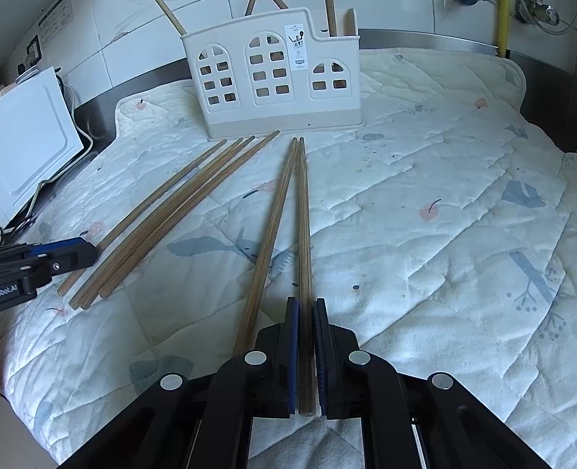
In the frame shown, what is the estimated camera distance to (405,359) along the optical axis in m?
0.100

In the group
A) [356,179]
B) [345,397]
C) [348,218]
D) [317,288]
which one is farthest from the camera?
[356,179]

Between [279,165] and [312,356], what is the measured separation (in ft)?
0.572

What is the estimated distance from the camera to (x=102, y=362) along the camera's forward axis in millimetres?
118

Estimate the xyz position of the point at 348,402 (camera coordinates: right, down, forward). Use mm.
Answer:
(16, 45, 61)

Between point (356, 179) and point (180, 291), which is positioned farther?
point (356, 179)

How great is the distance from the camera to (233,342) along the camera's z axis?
12.1 cm

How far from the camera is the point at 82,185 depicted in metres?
0.325

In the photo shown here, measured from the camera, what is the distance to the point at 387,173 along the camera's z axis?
0.205 meters

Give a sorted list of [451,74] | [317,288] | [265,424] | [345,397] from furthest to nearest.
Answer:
[451,74], [317,288], [265,424], [345,397]

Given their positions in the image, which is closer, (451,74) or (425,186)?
(425,186)

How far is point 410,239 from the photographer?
0.150 metres

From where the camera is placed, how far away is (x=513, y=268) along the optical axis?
0.117m

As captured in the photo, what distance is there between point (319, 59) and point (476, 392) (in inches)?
11.63

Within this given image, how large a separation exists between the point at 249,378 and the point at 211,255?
108 mm

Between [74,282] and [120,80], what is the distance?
51.6cm

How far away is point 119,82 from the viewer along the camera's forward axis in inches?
17.77

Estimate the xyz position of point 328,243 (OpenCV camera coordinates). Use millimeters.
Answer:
(23, 5, 158)

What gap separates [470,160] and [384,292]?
176 mm

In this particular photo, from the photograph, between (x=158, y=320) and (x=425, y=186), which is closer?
(x=158, y=320)

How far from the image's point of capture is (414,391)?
2.53 inches

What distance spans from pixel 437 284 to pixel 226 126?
0.281 metres

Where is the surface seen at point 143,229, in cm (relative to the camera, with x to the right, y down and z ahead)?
(-12.0, -0.5, 20.1)
